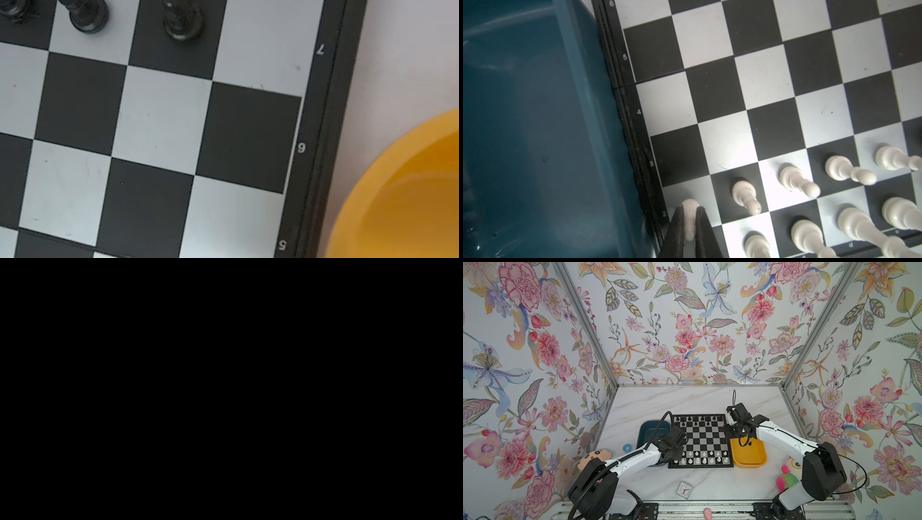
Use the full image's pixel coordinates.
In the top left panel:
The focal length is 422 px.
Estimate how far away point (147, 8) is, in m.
0.17
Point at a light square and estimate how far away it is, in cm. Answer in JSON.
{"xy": [270, 26], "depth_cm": 16.2}
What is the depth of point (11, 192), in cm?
18.2
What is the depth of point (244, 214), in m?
0.16
